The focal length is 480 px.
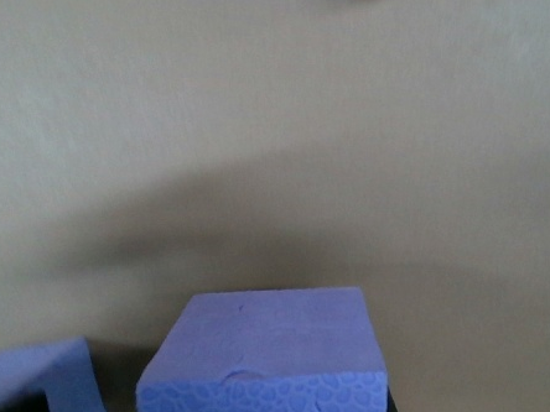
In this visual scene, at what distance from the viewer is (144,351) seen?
0.856 feet

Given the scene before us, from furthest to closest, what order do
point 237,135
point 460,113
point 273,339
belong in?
point 237,135 → point 460,113 → point 273,339

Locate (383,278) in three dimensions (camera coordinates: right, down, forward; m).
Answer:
(0.054, 0.037, 0.236)

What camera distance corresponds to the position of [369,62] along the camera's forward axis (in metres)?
0.222

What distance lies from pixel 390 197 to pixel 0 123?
0.664 ft

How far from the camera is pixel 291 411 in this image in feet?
0.352

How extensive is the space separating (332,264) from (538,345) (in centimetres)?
10.9

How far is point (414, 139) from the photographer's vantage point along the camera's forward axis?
223 millimetres

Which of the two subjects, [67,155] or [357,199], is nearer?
[357,199]

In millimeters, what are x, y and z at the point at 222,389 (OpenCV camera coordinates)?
(-12, 41, 108)

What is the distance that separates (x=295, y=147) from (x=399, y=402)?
0.462ft

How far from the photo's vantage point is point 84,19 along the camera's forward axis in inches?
9.48

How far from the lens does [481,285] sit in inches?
8.94

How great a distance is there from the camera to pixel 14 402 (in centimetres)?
18.6

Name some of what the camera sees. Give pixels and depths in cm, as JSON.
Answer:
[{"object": "purple block", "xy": [261, 348], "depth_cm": 12.3}]

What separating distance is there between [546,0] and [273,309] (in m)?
0.180

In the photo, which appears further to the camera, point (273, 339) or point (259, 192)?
point (259, 192)

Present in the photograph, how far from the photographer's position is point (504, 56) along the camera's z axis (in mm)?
210
